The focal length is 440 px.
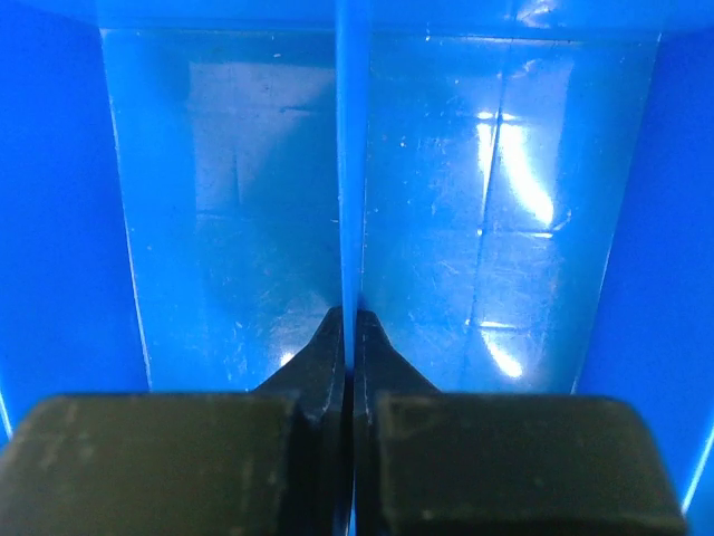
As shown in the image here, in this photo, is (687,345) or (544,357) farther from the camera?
(544,357)

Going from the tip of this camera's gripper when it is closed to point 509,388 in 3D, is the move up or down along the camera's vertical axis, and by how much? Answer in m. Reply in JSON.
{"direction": "down", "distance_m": 0.029}

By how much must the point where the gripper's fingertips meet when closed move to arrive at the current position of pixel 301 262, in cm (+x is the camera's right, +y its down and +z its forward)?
(-1.7, -2.0, 0.6)

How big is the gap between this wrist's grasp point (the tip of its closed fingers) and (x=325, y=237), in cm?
3.0

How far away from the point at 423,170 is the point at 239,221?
2.56 inches

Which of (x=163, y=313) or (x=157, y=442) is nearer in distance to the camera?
(x=157, y=442)

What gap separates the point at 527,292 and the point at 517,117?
5.9 centimetres

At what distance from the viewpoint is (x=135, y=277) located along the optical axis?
0.162 metres

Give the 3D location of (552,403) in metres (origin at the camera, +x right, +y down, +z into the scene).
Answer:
(0.015, 0.011, 0.034)

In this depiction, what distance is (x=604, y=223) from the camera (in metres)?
0.144

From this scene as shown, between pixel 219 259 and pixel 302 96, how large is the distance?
64 mm

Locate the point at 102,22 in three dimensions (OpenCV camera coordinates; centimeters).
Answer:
(-7.7, -7.4, 13.0)

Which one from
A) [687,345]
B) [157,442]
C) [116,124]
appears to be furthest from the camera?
[116,124]

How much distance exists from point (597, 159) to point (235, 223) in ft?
0.396

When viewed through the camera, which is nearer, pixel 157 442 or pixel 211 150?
pixel 157 442

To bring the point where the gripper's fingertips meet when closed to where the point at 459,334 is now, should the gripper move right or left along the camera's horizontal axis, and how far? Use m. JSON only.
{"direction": "right", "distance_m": 0.040}

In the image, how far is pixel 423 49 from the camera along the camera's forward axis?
12.9cm

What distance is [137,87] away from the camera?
0.138 m

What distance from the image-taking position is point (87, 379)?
0.492 feet

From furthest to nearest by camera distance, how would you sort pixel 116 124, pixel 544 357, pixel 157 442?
pixel 544 357 → pixel 116 124 → pixel 157 442

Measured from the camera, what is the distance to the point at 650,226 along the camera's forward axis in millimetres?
133

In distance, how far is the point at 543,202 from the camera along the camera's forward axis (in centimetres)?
14.3

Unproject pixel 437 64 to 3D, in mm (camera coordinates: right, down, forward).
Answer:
(24, -61, 130)

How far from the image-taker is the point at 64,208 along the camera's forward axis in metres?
0.134

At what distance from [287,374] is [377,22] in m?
0.099

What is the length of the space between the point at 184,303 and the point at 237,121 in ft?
0.231

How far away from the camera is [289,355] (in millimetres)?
169
